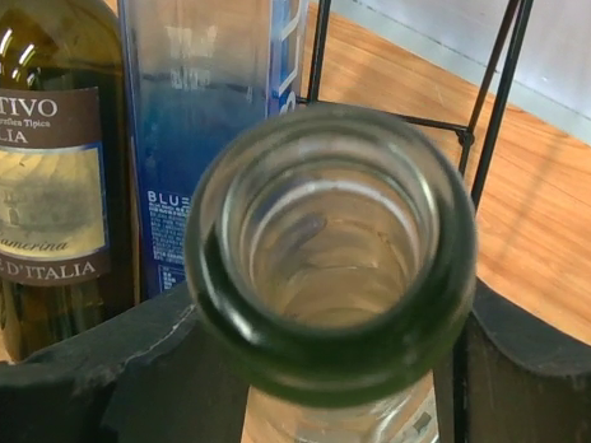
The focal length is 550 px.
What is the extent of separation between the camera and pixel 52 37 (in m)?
0.24

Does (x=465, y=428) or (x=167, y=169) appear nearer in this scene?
(x=465, y=428)

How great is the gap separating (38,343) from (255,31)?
0.21 m

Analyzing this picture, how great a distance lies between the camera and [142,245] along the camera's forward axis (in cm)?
26.7

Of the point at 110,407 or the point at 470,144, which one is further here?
the point at 470,144

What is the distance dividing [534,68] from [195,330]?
379 millimetres

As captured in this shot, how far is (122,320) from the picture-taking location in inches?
3.81

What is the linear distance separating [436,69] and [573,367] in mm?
382

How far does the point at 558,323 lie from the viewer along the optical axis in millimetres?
345

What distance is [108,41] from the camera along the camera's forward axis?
0.26 meters

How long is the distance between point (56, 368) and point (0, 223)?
0.24 metres

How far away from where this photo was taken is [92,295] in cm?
30.7

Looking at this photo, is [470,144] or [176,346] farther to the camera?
[470,144]

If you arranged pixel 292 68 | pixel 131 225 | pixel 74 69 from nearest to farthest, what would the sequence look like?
pixel 292 68
pixel 74 69
pixel 131 225

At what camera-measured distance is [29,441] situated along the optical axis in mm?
58

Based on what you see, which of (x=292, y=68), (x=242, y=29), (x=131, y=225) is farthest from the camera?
(x=131, y=225)

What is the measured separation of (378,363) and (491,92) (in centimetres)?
37.1

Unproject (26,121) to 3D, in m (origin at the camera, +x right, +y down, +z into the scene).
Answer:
(-0.114, -0.043, 0.247)

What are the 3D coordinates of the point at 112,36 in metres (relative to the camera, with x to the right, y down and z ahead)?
(-0.083, -0.085, 0.257)

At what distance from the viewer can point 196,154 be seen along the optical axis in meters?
0.23

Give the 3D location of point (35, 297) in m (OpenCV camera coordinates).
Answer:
(-0.131, 0.038, 0.298)

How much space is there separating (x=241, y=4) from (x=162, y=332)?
147 millimetres

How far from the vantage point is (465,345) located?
8.6 centimetres
